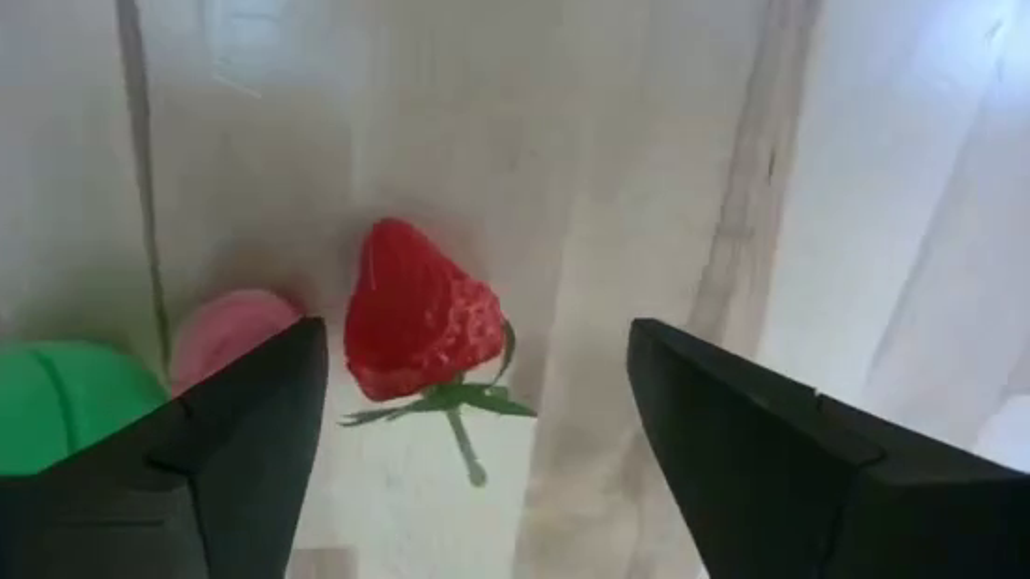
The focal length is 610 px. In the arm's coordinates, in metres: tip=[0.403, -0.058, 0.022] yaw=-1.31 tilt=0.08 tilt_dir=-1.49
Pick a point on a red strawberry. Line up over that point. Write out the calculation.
Red strawberry: pixel (418, 335)
Going straight down, the gripper lands at: (498, 348)
Offset right in the image ≈ -0.014 m
Offset up in the image ≈ 0.005 m
Image right, in the arm's axes = (cos(yaw), sin(yaw)) = (cos(-1.31), sin(-1.31)) = (0.258, -0.966)
Image up, in the arm's axes = (-sin(yaw), cos(yaw)) = (0.966, 0.258)
Move = offset right × image right + offset up × image up = -0.014 × (0.258, -0.966) + 0.005 × (0.966, 0.258) = (0.001, 0.015) m
Goal = tip + move = (0.403, -0.058) + (0.001, 0.015) = (0.404, -0.043) m
Length of the move = √(0.001² + 0.015²) = 0.015 m
Lined up before the move (within 0.02 m)? 0.015 < 0.02, so yes
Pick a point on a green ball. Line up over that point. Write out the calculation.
Green ball: pixel (13, 409)
Going straight down, the gripper lands at: (498, 348)
Offset right in the image ≈ -0.078 m
Offset up in the image ≈ -0.002 m
Image right, in the arm's axes = (cos(yaw), sin(yaw)) = (cos(-1.31), sin(-1.31)) = (0.258, -0.966)
Image up, in the arm's axes = (-sin(yaw), cos(yaw)) = (0.966, 0.258)
Move = offset right × image right + offset up × image up = -0.078 × (0.258, -0.966) + (-0.002) × (0.966, 0.258) = (-0.022, 0.075) m
Goal = tip + move = (0.403, -0.058) + (-0.022, 0.075) = (0.381, 0.017) m
Length of the move = √((-0.022)² + 0.075²) = 0.078 m
Lined up before the move (within 0.02 m)? 0.078 ≥ 0.02, so no
